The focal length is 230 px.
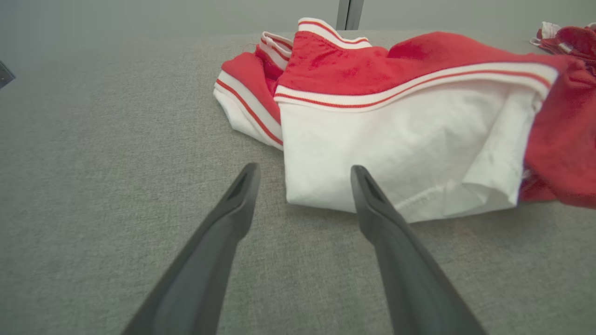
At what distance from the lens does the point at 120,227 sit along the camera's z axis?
0.438 ft

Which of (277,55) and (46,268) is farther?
(277,55)

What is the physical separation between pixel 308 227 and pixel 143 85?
0.223 meters

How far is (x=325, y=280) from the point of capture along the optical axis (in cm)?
12.1

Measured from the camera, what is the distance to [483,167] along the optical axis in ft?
0.315

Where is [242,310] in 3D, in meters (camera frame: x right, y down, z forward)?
(-0.028, 0.075, 0.112)

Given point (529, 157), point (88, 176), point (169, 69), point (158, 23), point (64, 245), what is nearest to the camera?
point (529, 157)

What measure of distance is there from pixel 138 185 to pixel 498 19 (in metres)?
1.138

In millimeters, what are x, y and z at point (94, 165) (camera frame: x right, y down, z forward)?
(-148, 4, 161)

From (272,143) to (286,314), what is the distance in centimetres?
10.2

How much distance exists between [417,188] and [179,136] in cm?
17.2

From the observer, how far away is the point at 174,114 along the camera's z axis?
7.78 inches

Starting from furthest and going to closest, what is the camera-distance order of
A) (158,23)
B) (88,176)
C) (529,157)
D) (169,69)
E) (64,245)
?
1. (158,23)
2. (169,69)
3. (88,176)
4. (64,245)
5. (529,157)

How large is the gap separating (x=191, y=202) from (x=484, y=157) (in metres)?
0.160

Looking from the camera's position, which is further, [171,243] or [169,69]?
[169,69]

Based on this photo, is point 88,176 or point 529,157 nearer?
point 529,157

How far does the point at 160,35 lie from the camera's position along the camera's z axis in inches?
24.05

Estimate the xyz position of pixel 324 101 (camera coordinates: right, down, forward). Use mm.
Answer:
(18, -41, 155)

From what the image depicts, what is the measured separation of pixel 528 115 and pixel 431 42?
8.3 centimetres

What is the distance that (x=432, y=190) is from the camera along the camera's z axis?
11.5 cm

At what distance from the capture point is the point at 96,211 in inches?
5.47

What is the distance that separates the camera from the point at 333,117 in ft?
0.483

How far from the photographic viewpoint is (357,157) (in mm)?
126
